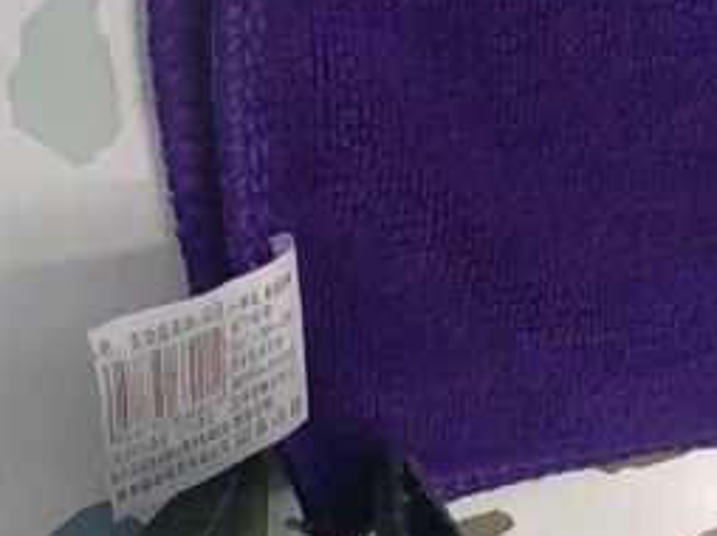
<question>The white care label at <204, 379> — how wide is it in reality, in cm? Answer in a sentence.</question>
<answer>The true width of the white care label at <204, 379> is 2.6 cm.</answer>
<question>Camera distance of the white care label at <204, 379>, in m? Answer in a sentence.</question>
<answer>The white care label at <204, 379> sits 0.129 m from the camera.</answer>
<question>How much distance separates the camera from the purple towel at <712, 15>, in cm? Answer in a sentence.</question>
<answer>The purple towel at <712, 15> sits 14.5 cm from the camera.</answer>
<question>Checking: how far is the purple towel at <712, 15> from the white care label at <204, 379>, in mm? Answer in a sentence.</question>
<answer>A string stretched from the purple towel at <712, 15> to the white care label at <204, 379> would measure 81 mm.</answer>
